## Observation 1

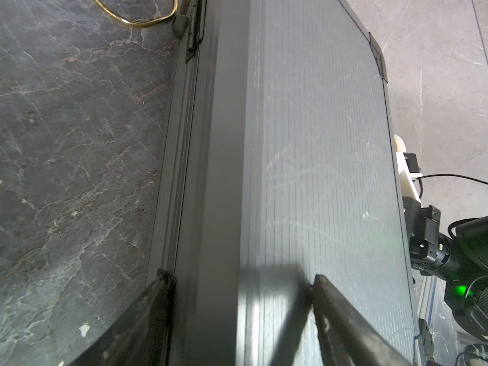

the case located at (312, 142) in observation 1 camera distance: 11.1 centimetres
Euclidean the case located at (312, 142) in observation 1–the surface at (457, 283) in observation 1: 33.0 centimetres
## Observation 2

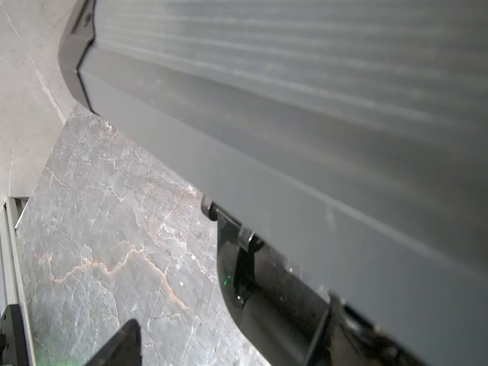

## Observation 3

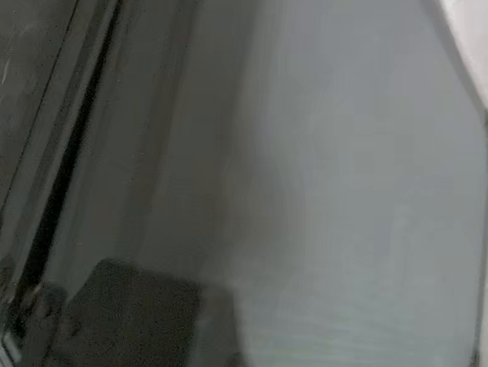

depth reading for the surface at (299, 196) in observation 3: 13.5 centimetres
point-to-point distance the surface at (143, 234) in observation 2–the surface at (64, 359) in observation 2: 14.2 centimetres
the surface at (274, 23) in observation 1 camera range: 10.3 centimetres
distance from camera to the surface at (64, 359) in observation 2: 23.6 centimetres
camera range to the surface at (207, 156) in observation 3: 10.6 centimetres
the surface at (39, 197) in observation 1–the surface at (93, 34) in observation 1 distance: 11.2 centimetres
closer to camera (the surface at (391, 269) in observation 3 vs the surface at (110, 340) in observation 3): the surface at (110, 340) in observation 3
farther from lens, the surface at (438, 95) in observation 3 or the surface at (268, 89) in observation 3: the surface at (438, 95) in observation 3
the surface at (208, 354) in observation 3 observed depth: 10.5 centimetres
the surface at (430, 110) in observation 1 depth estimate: 48.6 centimetres
